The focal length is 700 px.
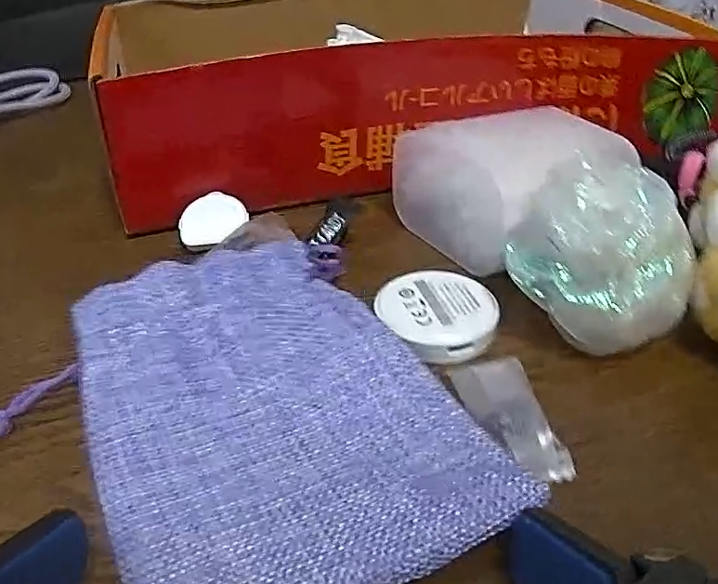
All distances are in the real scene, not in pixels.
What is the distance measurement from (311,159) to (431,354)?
119 millimetres

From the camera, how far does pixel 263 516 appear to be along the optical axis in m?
0.156

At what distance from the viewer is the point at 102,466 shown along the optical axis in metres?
0.170

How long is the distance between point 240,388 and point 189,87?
0.430ft

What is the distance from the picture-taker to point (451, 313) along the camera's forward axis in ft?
0.725

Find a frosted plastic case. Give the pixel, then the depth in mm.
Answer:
(489, 168), 242 mm

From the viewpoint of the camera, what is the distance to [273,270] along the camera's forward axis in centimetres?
23.8

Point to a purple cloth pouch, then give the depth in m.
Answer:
(275, 448), 0.174 m

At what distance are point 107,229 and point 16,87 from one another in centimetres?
30.6

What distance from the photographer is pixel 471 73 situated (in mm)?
293

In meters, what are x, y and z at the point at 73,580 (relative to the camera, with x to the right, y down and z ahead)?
(-0.056, 0.057, 0.120)

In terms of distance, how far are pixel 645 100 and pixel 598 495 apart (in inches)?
9.19

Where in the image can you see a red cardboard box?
(396,131)

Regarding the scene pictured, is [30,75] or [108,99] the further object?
[30,75]

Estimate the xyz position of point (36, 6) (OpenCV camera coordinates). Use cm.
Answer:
(-26.3, -24.5, 50.4)

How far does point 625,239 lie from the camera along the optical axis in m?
0.197

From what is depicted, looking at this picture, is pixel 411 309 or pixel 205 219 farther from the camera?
pixel 205 219

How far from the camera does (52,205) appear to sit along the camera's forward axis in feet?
1.063

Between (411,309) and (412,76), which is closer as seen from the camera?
(411,309)

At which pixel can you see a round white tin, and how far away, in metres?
[438, 302], 0.226 metres

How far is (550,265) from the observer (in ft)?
0.664
